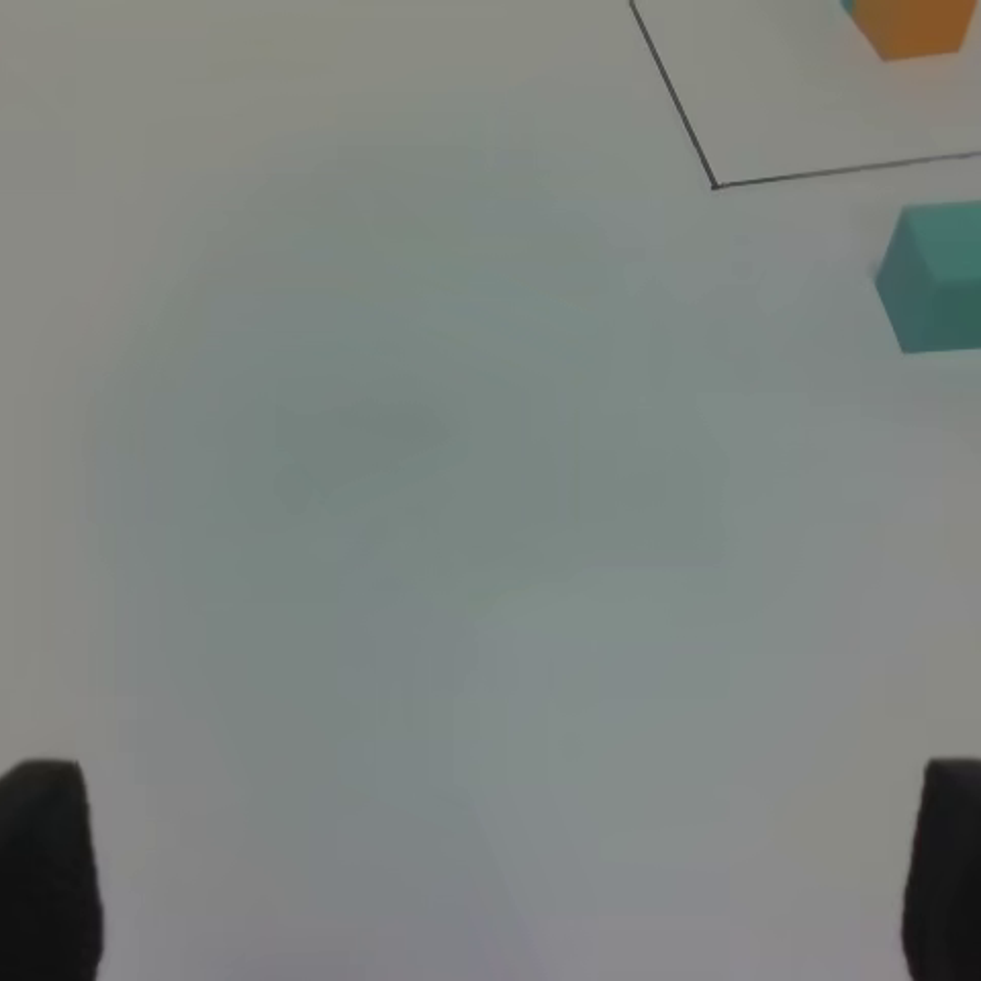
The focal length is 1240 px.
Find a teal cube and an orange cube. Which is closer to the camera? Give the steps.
Teal cube: pixel (961, 270), depth ≈ 46.1 cm
Orange cube: pixel (920, 39), depth ≈ 59.7 cm
Comparison: 46.1 < 59.7
Closer to the camera: teal cube
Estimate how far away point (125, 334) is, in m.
0.479
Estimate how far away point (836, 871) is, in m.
0.102
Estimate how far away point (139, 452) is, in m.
0.443
